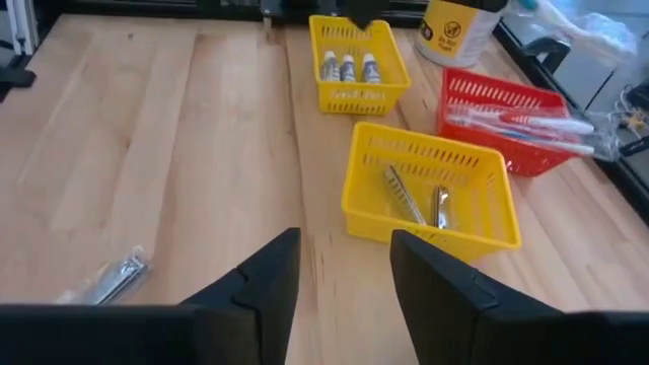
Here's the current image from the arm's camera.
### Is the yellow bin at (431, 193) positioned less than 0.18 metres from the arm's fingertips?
no

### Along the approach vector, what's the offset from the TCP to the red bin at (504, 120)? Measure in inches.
11.7 inches

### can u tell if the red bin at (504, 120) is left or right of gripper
right

